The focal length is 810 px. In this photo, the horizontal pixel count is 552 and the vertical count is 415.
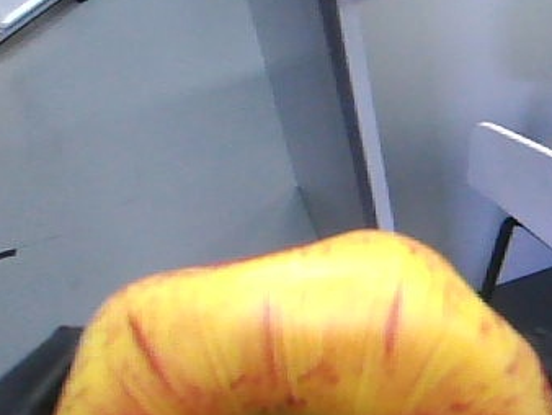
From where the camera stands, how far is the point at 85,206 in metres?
2.06

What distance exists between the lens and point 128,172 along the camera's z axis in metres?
2.13

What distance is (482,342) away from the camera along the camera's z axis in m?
0.09

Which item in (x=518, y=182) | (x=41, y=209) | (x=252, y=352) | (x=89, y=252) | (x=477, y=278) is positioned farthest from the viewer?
(x=41, y=209)

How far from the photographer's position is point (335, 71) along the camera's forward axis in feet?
2.75

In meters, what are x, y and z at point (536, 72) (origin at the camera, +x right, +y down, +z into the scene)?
(0.323, -0.167, 0.987)

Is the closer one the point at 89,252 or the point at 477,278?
the point at 477,278

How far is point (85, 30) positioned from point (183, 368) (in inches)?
109.22

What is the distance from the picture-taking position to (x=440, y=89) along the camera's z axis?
3.329 feet

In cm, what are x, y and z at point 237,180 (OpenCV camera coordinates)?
(-9.6, -6.7, 201.4)

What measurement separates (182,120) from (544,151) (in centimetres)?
152.9

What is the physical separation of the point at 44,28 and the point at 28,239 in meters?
1.05

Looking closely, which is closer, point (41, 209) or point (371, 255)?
point (371, 255)

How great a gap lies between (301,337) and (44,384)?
0.03 m

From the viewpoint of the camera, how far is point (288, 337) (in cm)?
9.0

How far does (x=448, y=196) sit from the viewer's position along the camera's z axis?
3.914 ft

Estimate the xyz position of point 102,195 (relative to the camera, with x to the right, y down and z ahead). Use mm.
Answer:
(-443, -31, 2081)

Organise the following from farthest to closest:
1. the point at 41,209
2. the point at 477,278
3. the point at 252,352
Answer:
the point at 41,209, the point at 477,278, the point at 252,352

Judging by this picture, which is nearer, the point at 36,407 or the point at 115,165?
the point at 36,407

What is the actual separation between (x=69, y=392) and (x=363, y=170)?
84.3cm

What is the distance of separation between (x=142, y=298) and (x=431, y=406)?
1.43 inches

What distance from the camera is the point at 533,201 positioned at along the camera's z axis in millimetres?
960

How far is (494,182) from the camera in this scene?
1.03 meters
